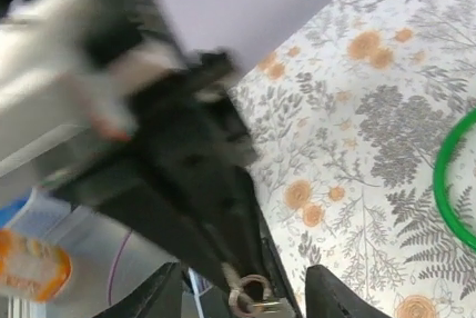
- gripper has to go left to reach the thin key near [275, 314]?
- nope
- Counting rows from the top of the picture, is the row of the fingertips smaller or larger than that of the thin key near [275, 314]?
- smaller
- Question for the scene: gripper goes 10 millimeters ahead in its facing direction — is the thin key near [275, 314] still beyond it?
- yep
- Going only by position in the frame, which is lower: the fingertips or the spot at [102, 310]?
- the spot at [102, 310]
